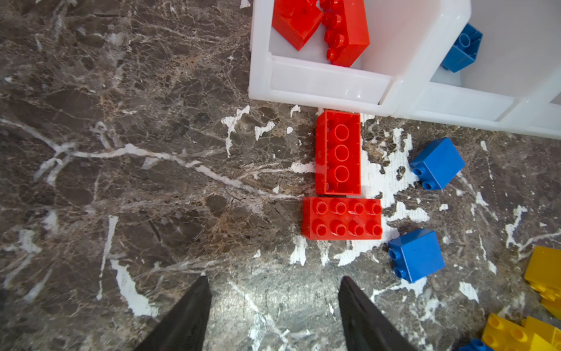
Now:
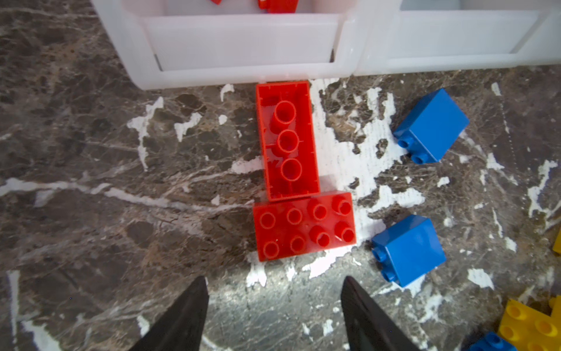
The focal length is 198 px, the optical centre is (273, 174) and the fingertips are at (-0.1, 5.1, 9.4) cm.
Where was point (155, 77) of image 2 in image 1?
[265, 92]
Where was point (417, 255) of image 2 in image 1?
[424, 258]
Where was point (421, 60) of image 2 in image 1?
[436, 114]
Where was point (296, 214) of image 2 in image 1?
[342, 207]
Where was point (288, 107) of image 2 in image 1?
[343, 129]
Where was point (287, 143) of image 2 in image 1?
[340, 154]
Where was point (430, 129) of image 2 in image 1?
[439, 163]
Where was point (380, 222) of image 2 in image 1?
[395, 230]
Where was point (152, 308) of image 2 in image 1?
[214, 268]
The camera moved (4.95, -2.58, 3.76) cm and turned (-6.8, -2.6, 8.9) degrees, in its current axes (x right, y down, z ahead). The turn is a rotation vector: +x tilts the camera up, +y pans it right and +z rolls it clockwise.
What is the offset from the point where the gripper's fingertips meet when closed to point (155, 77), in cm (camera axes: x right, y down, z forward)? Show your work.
In image 1: (265, 92)
Lens distortion: small
Corrected for the turn = (265, 92) rotated by (6.8, 2.6, -8.9) degrees = (259, 65)
Disparity in x = 259 - 155 = 104 px
Pixels from centre = 259 - 273 = -14 px
Depth = (focal length * move right - pixels from centre * move ahead) / disparity = (198 * 4.95 - (-14) * 3.76) / 104 = (980.1 - (-52.64)) / 104 = 1032.74 / 104 = 9.9 cm
Right of the camera ≈ -5.9 cm
Down from the camera ≈ -4.6 cm
From the fingertips = (right, down, depth) - fingertips = (-5.9, -4.6, 9.9) - (-0.1, 5.1, 9.4) = (-5.8, -9.7, 0.5) cm
Between the fingers? no
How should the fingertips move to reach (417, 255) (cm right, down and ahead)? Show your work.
In image 1: (424, 258)
Lens distortion: small
Corrected for the turn = (424, 258) rotated by (6.8, 2.6, -8.9) degrees = (442, 210)
Disparity in y = 210 - 255 = -45 px
Pixels from centre = 210 - 174 = 36 px
Depth = (focal length * move down - pixels from centre * move ahead) / disparity = (198 * (-2.58) - 36 * 3.76) / (-45) = (-510.84 - 135.36) / (-45) = -646.2 / (-45) = 14.4 cm
Right of the camera ≈ 10.5 cm
Down from the camera ≈ 5.5 cm
From the fingertips = (right, down, depth) - fingertips = (10.5, 5.5, 14.4) - (-0.1, 5.1, 9.4) = (10.6, 0.4, 5.0) cm
Between the fingers? no
